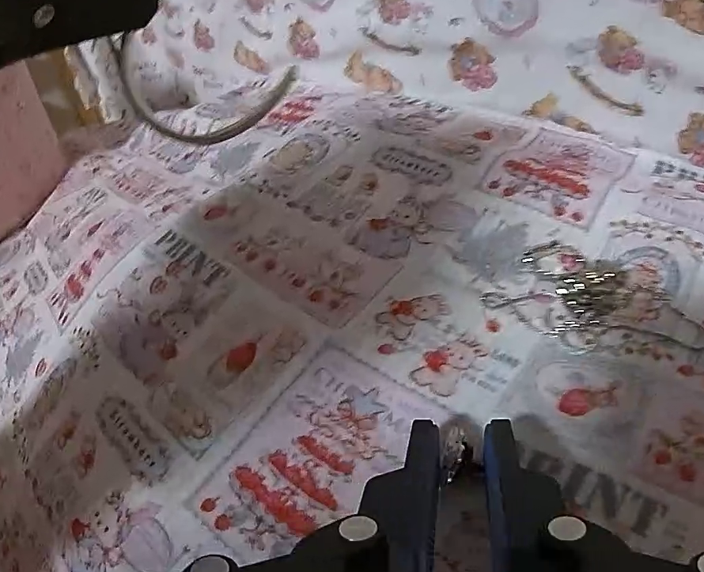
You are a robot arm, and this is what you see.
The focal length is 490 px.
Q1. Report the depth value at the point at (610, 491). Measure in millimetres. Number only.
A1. 104

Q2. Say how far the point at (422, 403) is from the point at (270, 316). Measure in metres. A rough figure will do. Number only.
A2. 0.07

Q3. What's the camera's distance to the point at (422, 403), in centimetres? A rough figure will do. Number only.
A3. 14

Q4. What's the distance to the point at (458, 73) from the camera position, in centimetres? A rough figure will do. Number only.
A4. 26

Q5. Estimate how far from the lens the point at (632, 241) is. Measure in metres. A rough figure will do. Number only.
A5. 0.16

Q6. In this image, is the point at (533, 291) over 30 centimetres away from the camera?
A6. no

